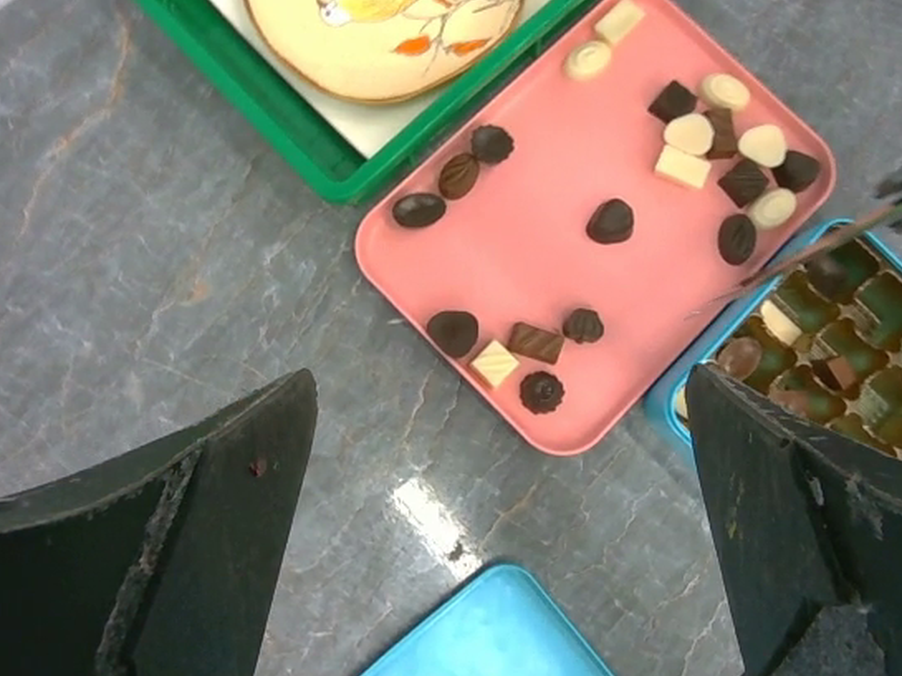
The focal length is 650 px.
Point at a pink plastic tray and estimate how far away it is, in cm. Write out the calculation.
Pixel: (510, 255)
Opposite edges: (480, 329), (742, 67)
Size in the image = sqrt((742 - 480)^2 + (329 - 67)^2) = 371 px
Actual size ≈ 27.8 cm
Depth = focal length * actual size / size in the image = 650 * 27.8 / 371 = 48.7 cm
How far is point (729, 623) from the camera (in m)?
0.43
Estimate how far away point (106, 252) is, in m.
0.45
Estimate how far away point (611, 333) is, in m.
0.45
